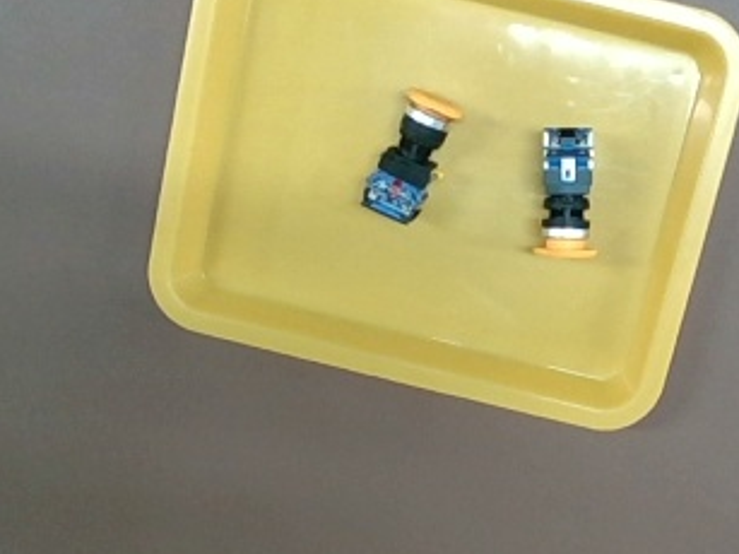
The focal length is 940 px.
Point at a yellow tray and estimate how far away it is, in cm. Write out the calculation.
Location: (326, 18)
Edges: (176, 105), (703, 233)
Span in the image = √((703 - 176)² + (233 - 105)²) = 542 px
Actual span ≈ 32.9 cm
Distance = focal length · actual span / span in the image = 940 · 32.9 / 542 = 57.1 cm
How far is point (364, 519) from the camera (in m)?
0.63
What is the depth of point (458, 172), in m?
0.59
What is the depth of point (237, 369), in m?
0.62
